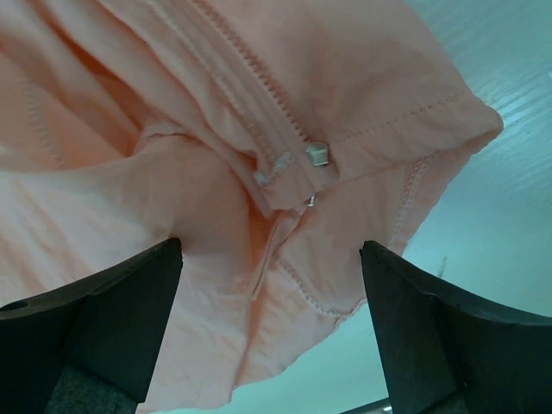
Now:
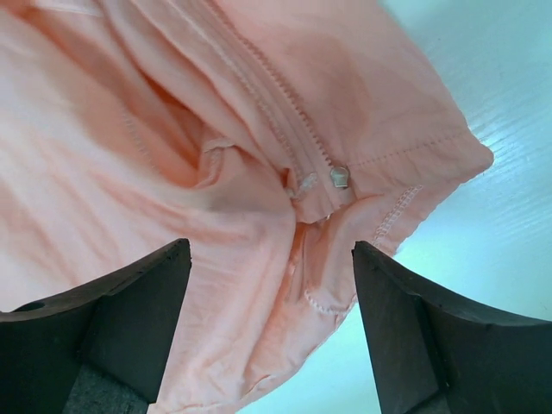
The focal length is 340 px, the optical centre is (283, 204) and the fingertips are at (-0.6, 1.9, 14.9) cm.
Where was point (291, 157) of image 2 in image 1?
[257, 135]
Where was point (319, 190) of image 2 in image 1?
[295, 170]
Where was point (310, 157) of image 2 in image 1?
[281, 133]
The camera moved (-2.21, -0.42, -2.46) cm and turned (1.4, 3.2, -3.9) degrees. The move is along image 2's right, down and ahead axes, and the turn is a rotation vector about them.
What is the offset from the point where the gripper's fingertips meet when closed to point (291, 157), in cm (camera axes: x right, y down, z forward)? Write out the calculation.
In image 1: (257, 135)
Lens distortion: small
Corrected for the turn = (257, 135) rotated by (-1.4, -3.2, 3.9) degrees = (242, 141)
Shift in x = 242 − 291 = -49 px
Pixels from centre = 242 − 283 = -41 px
Depth = (focal length × move right − pixels from centre × move ahead) / shift = (340 × (-2.21) − (-41) × (-2.46)) / (-49) = (-751.4 − 100.86) / (-49) = -852.26 / (-49) = 17.4 cm
Right of the camera = (x − centre x) × depth / focal length = (291 − 283) × 17.4 / 340 = 0.4 cm
Down from the camera = (y − centre y) × depth / focal length = (157 − 204) × 17.4 / 340 = -2.4 cm
Offset = (right, down, depth) − fingertips = (0.4, -2.4, 17.4) − (-0.6, 1.9, 14.9) = (1.0, -4.3, 2.5) cm
Between the fingers? no
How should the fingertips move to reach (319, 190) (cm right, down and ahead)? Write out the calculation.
In image 1: (295, 170)
Lens distortion: small
Corrected for the turn = (295, 170) rotated by (-1.4, -3.2, 3.9) degrees = (278, 179)
Shift in x = 278 − 319 = -41 px
Pixels from centre = 278 − 283 = -5 px
Depth = (focal length × move right − pixels from centre × move ahead) / shift = (340 × (-2.21) − (-5) × (-2.46)) / (-41) = (-751.4 − 12.3) / (-41) = -763.7 / (-41) = 18.6 cm
Right of the camera = (x − centre x) × depth / focal length = (319 − 283) × 18.6 / 340 = 2.0 cm
Down from the camera = (y − centre y) × depth / focal length = (190 − 204) × 18.6 / 340 = -0.8 cm
Offset = (right, down, depth) − fingertips = (2.0, -0.8, 18.6) − (-0.6, 1.9, 14.9) = (2.6, -2.7, 3.7) cm
Between the fingers? no
